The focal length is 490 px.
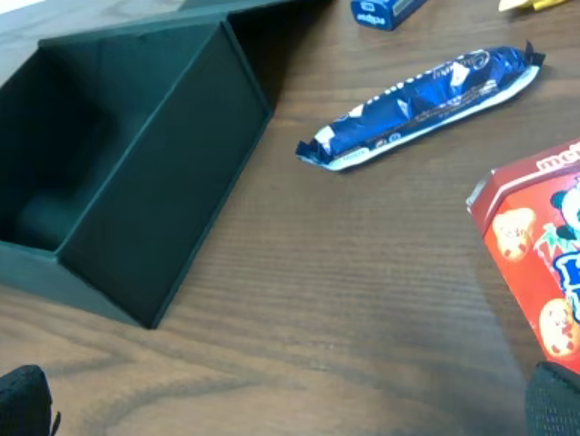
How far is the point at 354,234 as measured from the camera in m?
0.271

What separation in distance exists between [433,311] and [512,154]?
0.333 ft

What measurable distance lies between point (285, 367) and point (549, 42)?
255mm

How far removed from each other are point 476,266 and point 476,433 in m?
0.076

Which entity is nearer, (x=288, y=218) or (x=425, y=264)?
(x=425, y=264)

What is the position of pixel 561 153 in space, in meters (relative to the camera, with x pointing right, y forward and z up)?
(0.113, 0.205, 0.027)

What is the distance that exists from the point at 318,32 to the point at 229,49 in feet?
0.425

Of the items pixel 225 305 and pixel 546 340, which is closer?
pixel 546 340

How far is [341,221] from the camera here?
28.0 centimetres

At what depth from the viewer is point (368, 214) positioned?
0.276 metres

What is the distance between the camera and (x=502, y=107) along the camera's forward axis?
0.946 feet

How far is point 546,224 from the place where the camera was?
0.620ft

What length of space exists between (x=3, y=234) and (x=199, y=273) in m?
0.182

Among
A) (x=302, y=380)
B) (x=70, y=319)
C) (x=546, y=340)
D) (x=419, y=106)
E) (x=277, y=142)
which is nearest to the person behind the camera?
(x=546, y=340)

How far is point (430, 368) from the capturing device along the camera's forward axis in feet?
0.697

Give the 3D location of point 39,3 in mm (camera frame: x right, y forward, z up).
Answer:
(-397, 766, 339)

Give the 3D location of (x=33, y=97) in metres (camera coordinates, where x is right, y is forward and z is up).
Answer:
(-0.205, 0.387, 0.097)

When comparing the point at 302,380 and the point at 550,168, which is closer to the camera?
the point at 550,168

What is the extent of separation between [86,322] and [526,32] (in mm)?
338

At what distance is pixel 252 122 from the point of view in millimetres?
342

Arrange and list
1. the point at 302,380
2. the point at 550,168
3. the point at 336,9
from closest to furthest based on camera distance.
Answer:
1. the point at 550,168
2. the point at 302,380
3. the point at 336,9

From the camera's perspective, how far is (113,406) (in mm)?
258

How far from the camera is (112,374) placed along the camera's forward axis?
0.888 feet
